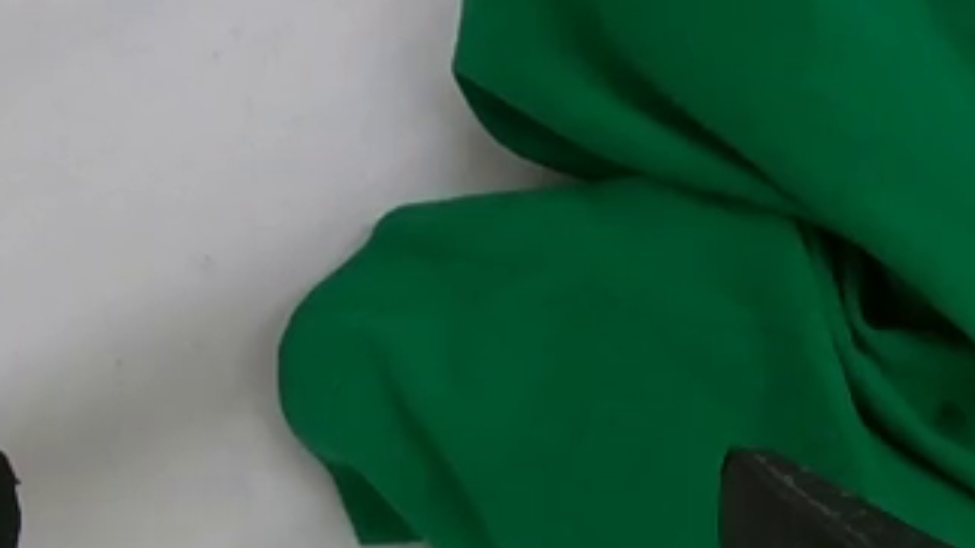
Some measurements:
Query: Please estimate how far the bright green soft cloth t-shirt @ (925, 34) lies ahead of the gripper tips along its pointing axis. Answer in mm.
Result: roughly 87 millimetres
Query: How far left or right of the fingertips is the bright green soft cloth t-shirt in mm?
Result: right: 96 millimetres
